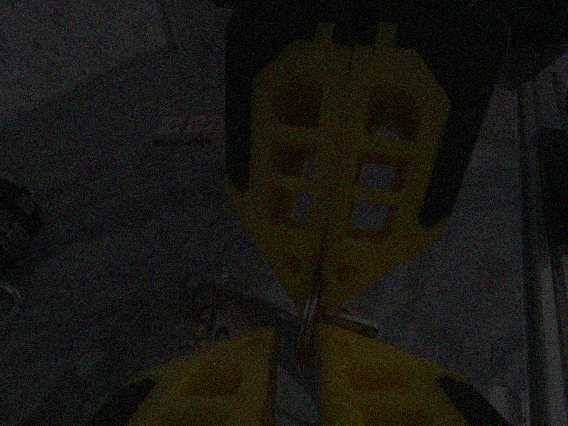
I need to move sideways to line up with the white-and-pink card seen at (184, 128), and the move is 14.4 centimetres to the left.
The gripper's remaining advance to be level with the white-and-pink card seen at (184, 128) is 39.9 centimetres.
